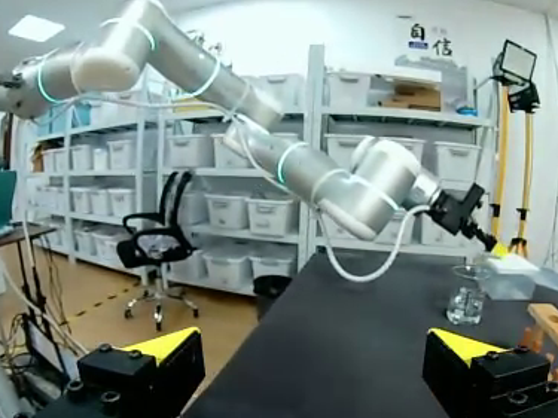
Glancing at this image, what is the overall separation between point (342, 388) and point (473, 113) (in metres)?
1.95

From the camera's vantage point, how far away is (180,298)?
2071mm

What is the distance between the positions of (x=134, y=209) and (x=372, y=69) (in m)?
2.10

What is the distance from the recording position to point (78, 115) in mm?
2725

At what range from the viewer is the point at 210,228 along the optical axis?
7.259 ft

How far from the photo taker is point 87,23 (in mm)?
2652

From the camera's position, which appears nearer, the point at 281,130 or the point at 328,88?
the point at 328,88

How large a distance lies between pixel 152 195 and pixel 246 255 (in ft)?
3.30

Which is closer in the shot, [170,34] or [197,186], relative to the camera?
[170,34]

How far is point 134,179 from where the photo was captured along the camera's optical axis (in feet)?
9.15

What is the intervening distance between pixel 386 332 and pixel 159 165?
2.24m

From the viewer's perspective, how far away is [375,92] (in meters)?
2.11

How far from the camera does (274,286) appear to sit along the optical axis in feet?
6.42

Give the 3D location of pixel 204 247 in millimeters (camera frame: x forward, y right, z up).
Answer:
(2396, -583, -295)

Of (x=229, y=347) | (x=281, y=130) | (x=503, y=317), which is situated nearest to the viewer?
(x=503, y=317)

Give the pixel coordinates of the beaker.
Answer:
(469,299)

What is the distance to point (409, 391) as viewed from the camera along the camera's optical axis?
0.886 ft

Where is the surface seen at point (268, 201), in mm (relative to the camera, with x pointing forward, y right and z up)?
(1977, -66, 47)
